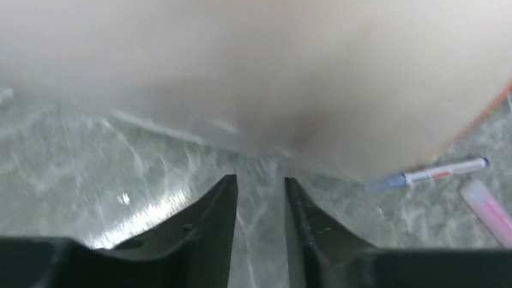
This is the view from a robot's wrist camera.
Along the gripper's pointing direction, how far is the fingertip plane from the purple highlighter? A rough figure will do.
0.06m

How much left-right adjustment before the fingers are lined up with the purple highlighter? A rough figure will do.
0.21m right

